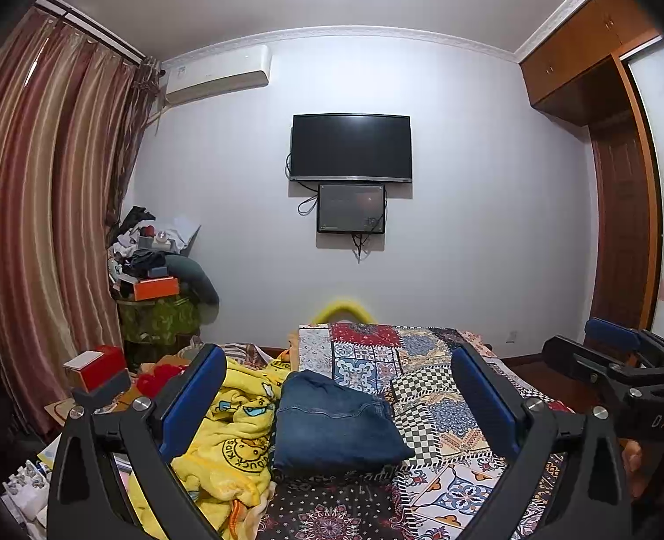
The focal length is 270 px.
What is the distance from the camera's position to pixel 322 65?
147.6 cm

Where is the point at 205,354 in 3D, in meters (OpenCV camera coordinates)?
(-0.053, 0.035, 0.100)

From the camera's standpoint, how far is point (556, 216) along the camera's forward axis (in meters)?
1.50

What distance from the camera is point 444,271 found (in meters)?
1.62

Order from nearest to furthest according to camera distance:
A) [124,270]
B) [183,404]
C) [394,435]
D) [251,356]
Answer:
[183,404] < [394,435] < [251,356] < [124,270]

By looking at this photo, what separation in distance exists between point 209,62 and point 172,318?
1780mm

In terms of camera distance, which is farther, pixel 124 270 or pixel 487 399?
pixel 124 270

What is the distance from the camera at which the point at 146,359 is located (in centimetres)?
134.7

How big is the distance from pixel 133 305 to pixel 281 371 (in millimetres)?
1154

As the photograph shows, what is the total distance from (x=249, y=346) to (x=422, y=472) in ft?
2.98

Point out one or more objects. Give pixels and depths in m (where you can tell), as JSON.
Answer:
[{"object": "patchwork bedspread", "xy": [448, 426], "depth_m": 0.455}, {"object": "television", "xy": [351, 147], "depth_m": 1.487}, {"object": "striped curtains", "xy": [52, 206]}, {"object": "red box", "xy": [100, 367]}, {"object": "crumpled yellow duck-print blanket", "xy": [232, 440], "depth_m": 0.451}, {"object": "wooden wardrobe", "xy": [625, 232]}]

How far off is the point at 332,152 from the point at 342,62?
2.410 feet

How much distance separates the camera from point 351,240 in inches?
64.07

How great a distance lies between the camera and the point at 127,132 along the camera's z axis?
4.574 feet

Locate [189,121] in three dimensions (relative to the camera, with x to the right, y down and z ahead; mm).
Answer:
(-1067, -1097, 1595)

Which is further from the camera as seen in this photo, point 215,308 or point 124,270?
point 215,308

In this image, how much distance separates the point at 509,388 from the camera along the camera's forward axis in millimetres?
75

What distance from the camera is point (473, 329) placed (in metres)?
1.66
